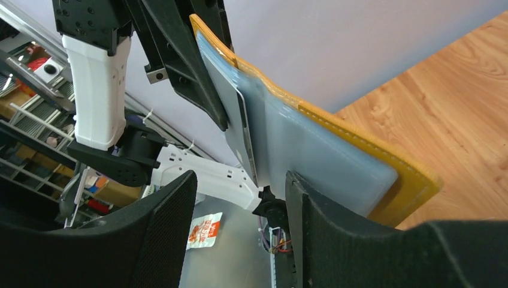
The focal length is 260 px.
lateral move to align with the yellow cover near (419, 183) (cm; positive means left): -6
